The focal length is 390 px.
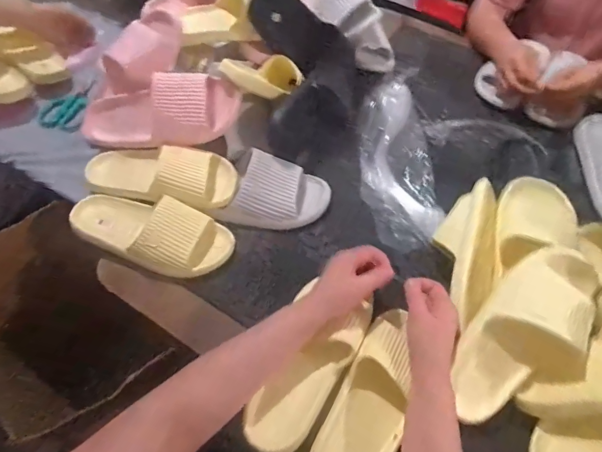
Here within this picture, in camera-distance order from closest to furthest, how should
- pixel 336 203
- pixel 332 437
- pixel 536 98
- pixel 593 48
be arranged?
pixel 332 437
pixel 336 203
pixel 536 98
pixel 593 48

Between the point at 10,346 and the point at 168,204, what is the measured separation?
0.310 meters

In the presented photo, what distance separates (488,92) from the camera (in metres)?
0.876

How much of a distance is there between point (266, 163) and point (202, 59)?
0.312 meters

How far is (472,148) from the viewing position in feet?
2.575

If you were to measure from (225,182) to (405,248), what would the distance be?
31.6 cm

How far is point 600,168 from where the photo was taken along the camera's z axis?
599 millimetres

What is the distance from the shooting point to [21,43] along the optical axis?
2.668 feet

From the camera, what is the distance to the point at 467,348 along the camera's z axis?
497 mm

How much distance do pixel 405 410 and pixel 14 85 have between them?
0.854 metres

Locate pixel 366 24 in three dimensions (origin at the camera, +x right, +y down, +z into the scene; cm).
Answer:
(13.5, -41.4, 81.2)

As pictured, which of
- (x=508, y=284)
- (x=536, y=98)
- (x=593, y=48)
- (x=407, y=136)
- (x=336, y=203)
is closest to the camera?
(x=508, y=284)

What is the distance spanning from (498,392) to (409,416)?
0.120 metres

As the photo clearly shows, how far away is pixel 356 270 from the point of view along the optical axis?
0.511 metres

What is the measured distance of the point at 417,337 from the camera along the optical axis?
1.616 feet

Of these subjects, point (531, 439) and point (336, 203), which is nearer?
point (531, 439)

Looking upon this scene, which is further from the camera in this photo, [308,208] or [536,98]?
[536,98]

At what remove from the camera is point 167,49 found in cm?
68.6

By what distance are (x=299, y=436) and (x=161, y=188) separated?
384 mm

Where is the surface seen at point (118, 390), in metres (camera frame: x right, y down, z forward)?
(-0.244, 0.220, 0.528)

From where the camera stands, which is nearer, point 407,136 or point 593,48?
point 407,136

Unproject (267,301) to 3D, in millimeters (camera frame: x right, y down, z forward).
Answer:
(-51, 114, 598)

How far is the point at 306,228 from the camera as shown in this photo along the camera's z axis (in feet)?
2.148
